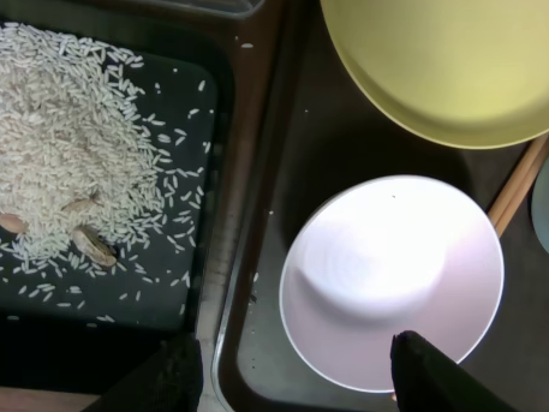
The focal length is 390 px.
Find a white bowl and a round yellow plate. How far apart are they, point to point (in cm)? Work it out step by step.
White bowl: pixel (393, 269), depth ≈ 24.5 cm
Round yellow plate: pixel (478, 69), depth ≈ 22.5 cm
Difference in the image plane ≈ 12.7 cm
Depth difference = 24.5 - 22.5 = 2.0 cm
Distance = sqrt(difference in the image plane^2 + depth difference^2) = sqrt(12.7^2 + 2.0^2) = 12.9 cm
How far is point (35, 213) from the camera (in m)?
0.209
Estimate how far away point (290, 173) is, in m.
0.225
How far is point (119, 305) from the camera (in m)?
0.230
